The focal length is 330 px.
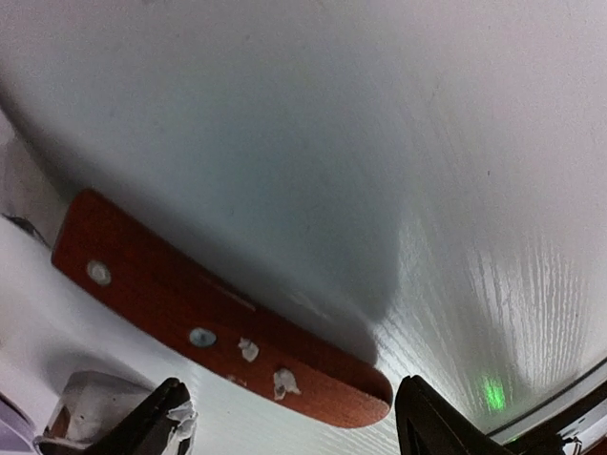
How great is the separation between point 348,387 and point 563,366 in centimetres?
14.8

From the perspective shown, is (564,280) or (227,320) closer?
(227,320)

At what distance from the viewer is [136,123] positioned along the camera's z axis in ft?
0.207

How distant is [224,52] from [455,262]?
8.1cm

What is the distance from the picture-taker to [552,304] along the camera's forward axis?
105 mm

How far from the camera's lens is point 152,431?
0.228 feet

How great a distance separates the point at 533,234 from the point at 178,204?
0.103 m

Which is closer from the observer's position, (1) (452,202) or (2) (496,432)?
(1) (452,202)

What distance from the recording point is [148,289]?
0.069 meters

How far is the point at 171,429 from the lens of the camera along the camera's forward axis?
81mm

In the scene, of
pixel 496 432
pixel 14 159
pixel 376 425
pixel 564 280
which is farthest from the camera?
pixel 496 432

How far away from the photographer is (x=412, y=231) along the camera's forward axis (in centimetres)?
8.2

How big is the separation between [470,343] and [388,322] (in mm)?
41

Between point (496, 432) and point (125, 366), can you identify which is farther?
point (496, 432)

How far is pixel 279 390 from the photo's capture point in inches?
3.38

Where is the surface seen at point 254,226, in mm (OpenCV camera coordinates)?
(-12, 0, 78)

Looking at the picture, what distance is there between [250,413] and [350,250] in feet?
0.288

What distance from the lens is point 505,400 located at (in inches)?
5.60

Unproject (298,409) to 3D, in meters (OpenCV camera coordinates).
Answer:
(-0.001, 0.056, 0.091)

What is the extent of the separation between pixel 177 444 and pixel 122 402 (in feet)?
0.114

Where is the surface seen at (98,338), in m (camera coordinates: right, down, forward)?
(-0.071, 0.039, 0.095)

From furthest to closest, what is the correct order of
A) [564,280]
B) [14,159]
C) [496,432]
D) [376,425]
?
1. [496,432]
2. [376,425]
3. [564,280]
4. [14,159]

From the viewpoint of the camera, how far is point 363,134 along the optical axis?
6.9 cm
